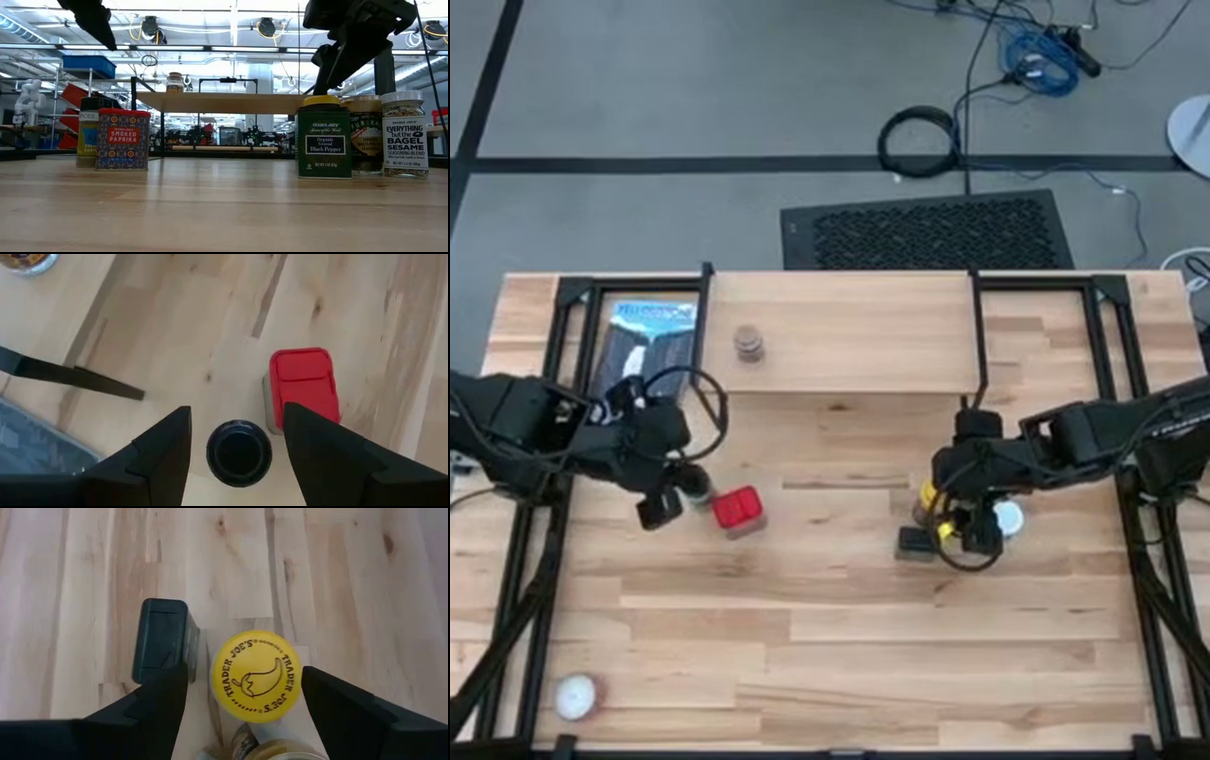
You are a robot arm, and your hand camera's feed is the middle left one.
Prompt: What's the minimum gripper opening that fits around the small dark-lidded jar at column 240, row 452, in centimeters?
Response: 4.4 cm.

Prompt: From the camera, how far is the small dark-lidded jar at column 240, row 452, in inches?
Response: 7.5 in.

